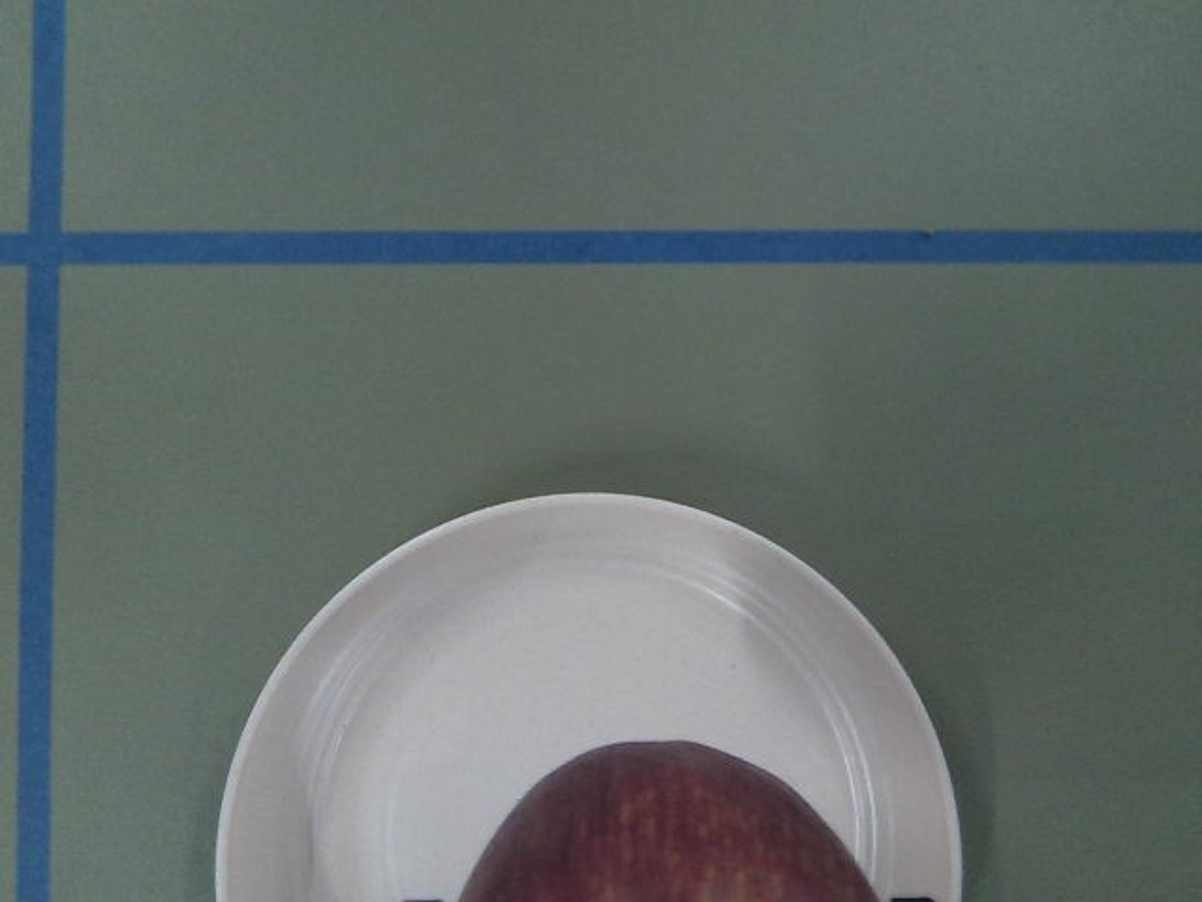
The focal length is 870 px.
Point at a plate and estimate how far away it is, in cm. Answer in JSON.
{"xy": [539, 630], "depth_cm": 25.9}
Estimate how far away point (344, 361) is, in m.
0.27
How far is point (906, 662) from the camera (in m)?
0.26
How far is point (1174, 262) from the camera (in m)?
0.27
